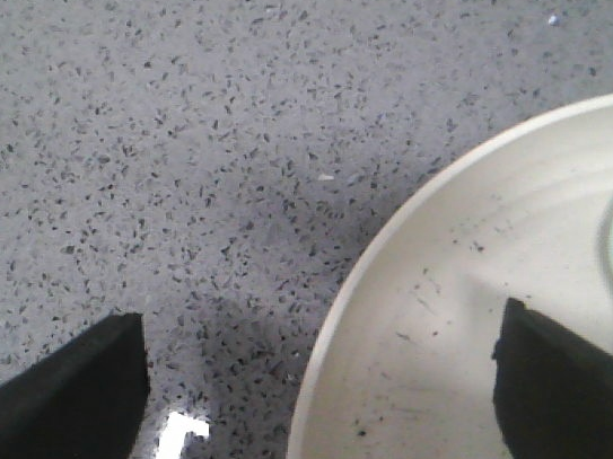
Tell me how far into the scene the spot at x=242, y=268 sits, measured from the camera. 0.165 metres
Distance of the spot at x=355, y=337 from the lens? 0.155 metres
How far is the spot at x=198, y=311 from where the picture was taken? 0.163 metres
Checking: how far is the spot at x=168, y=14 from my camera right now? 0.189 metres
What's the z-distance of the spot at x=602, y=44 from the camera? 0.170 metres
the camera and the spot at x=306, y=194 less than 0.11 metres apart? no
